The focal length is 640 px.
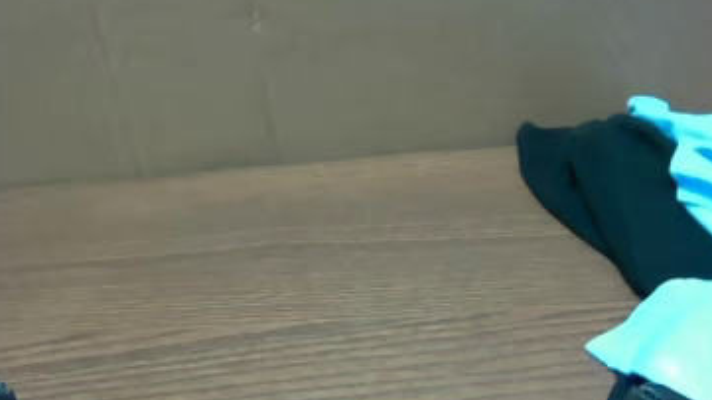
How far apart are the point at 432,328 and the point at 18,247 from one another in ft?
1.225

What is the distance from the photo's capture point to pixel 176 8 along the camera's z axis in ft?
1.913

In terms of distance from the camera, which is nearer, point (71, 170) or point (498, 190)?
point (498, 190)

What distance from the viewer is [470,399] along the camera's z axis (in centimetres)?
34.7

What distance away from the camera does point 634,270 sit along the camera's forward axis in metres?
0.414

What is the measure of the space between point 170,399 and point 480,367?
0.177m

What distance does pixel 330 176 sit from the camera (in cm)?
61.2

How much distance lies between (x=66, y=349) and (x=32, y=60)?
32.7 cm

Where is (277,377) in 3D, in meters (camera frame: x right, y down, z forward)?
(-0.046, 0.103, 0.372)

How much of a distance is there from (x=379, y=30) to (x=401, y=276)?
256 millimetres

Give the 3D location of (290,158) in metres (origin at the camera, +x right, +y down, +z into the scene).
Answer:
(-0.068, -0.043, 0.654)

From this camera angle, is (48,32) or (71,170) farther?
(71,170)

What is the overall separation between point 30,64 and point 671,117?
577 millimetres

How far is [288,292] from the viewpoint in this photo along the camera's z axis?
0.447 metres

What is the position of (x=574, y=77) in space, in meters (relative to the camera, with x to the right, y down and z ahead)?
(0.207, -0.116, 0.617)

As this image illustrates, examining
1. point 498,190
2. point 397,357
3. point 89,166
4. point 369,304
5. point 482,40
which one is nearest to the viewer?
point 397,357

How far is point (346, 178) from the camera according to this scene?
604 millimetres

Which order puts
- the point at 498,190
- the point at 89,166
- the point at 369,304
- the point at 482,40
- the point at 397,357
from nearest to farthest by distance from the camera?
the point at 397,357
the point at 369,304
the point at 498,190
the point at 482,40
the point at 89,166

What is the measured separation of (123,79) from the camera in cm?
61.3

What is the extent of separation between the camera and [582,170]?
50.3 centimetres

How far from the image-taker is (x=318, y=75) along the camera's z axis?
0.614 m

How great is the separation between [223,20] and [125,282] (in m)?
0.261

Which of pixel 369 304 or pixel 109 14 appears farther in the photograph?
pixel 109 14
